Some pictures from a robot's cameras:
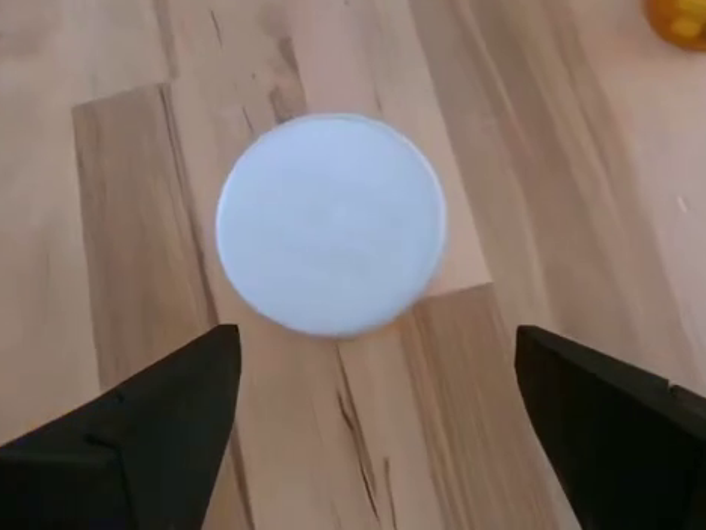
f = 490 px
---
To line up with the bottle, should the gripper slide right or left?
right
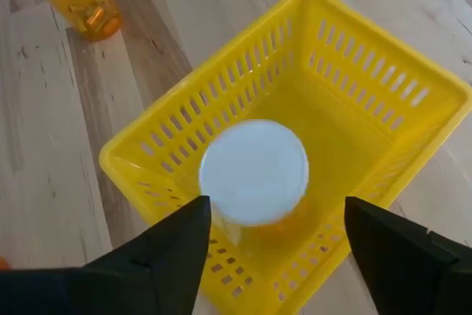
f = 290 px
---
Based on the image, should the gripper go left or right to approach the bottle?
left
